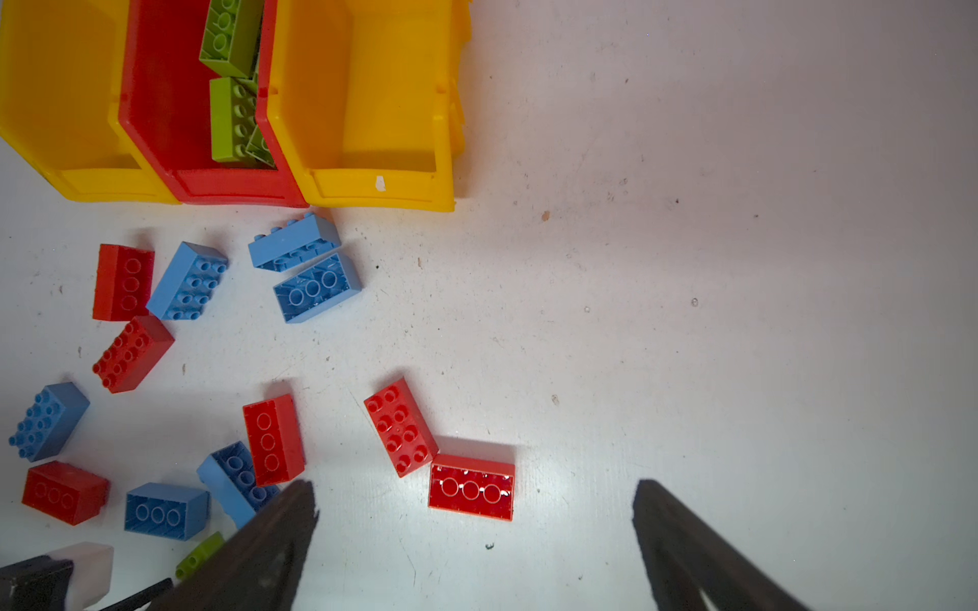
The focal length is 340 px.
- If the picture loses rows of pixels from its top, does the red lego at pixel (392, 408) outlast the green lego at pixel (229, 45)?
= yes
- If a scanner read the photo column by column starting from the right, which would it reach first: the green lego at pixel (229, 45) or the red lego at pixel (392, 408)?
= the red lego
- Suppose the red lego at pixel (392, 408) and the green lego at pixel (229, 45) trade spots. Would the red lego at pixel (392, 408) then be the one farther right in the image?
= no
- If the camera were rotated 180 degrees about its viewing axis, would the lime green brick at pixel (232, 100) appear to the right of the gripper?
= yes
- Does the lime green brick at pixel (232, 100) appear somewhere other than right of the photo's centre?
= yes
